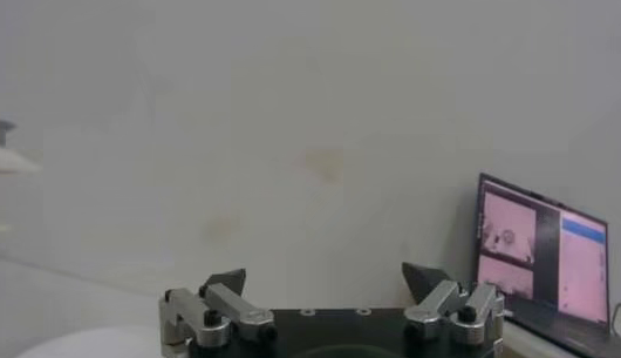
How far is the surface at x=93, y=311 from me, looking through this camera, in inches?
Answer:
About 21.0 inches.
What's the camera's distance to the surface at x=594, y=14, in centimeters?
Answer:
About 90.9 centimeters from the camera.
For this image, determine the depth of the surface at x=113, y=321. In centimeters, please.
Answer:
Approximately 52.8 centimeters.
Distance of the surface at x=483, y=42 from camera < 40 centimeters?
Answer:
no
